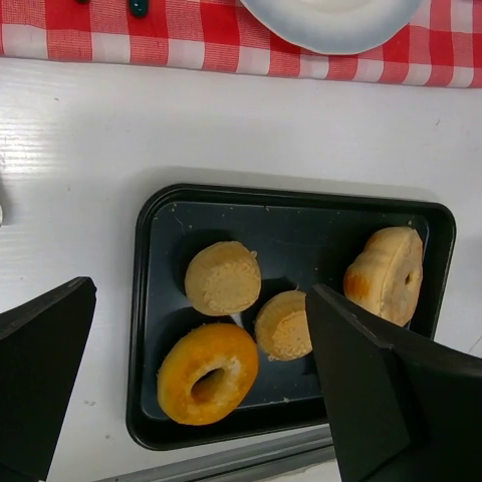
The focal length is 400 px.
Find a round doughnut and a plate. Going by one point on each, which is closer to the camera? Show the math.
Round doughnut: pixel (208, 372), depth: about 34.0 cm
Plate: pixel (332, 27), depth: about 30.0 cm
Depths: 30.0 < 34.0
Answer: plate
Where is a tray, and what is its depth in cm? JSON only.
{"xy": [306, 236], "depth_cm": 38.0}
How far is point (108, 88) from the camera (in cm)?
29.1
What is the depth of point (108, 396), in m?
0.348
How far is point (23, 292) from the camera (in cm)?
30.3
